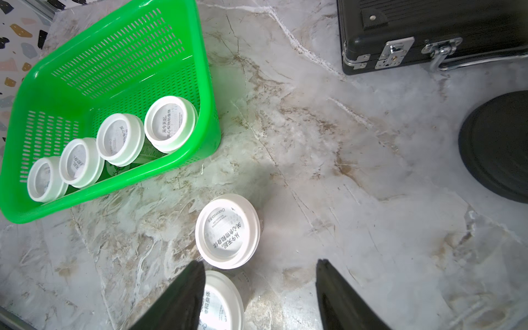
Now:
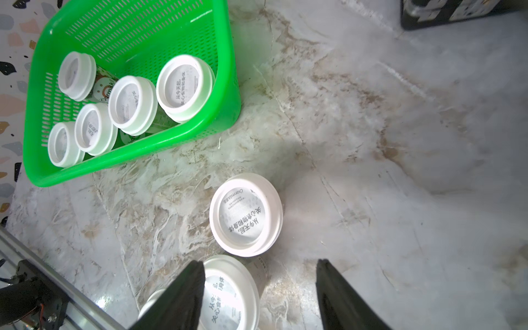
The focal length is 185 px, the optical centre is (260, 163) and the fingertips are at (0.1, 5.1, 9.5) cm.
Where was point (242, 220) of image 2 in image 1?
[225, 235]
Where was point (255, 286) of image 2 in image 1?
[240, 298]
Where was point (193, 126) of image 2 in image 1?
[180, 155]
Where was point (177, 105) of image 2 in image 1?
[164, 138]
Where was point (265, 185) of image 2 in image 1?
[244, 203]
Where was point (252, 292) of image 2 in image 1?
[237, 304]
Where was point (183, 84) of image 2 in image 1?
[169, 120]
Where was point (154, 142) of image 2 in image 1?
[143, 172]
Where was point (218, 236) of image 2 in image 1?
[204, 252]
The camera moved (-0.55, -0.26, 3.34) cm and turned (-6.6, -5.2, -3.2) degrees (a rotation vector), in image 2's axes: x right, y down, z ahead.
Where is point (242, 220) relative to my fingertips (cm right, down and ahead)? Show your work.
Match in image 1: (225, 235)
Lens distortion: small
Corrected for the turn = (225, 235) rotated by (6.6, 5.2, 3.2) degrees = (240, 209)
Disparity in y = 209 - 220 = -11 px
Pixels from centre = 209 - 163 = 46 px
Depth = (focal length × move down - pixels from centre × move ahead) / disparity = (185 × (-0.26) - 46 × 3.34) / (-11) = (-48.1 - 153.64) / (-11) = -201.74 / (-11) = 18.3 cm
Right of the camera ≈ -1.8 cm
Down from the camera ≈ 5.2 cm
Offset = (right, down, depth) - fingertips = (-1.8, 5.2, 18.3) - (0.1, 5.1, 9.5) = (-1.9, 0.1, 8.8) cm
Between the fingers? no
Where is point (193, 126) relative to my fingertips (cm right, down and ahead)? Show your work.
Match in image 1: (180, 155)
Lens distortion: small
Corrected for the turn = (180, 155) rotated by (6.6, 5.2, 3.2) degrees = (199, 130)
Disparity in x = 199 - 193 = 6 px, too small to triangulate
Depth ≈ 17.4 cm
Right of the camera ≈ -6.3 cm
Down from the camera ≈ -3.3 cm
Offset = (right, down, depth) - fingertips = (-6.3, -3.3, 17.4) - (0.1, 5.1, 9.5) = (-6.4, -8.4, 7.9) cm
Between the fingers? no
